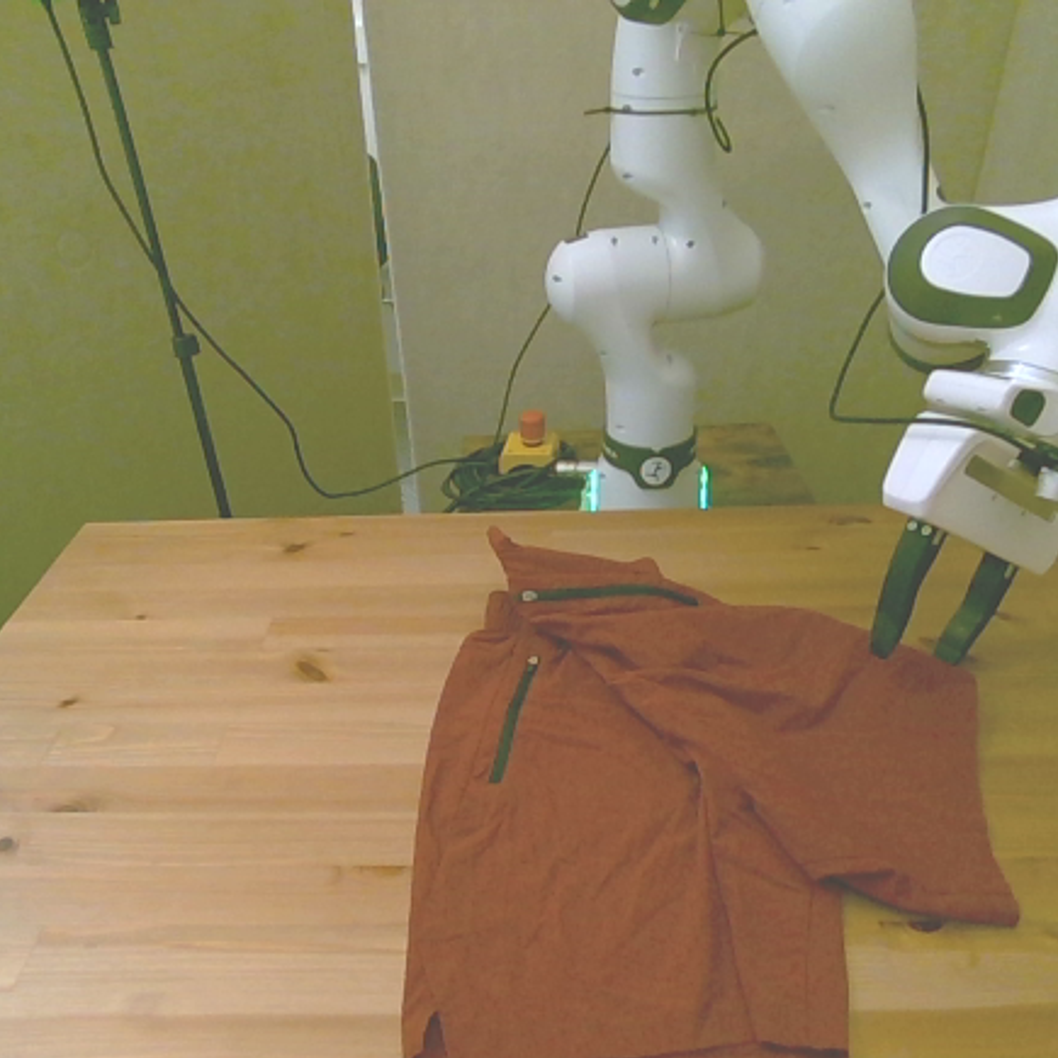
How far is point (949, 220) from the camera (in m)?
0.662
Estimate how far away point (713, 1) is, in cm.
83.1
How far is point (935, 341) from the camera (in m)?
0.714
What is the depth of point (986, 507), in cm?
67.1
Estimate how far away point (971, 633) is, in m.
0.730
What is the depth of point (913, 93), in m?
0.757
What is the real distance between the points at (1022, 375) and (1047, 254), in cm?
8.1
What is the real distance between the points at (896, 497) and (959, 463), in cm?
4.5
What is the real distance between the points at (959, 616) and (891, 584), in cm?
9.5
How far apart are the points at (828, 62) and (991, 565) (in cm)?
40.2
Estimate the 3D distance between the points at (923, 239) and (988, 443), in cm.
15.5
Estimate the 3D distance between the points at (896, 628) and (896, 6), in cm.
45.8
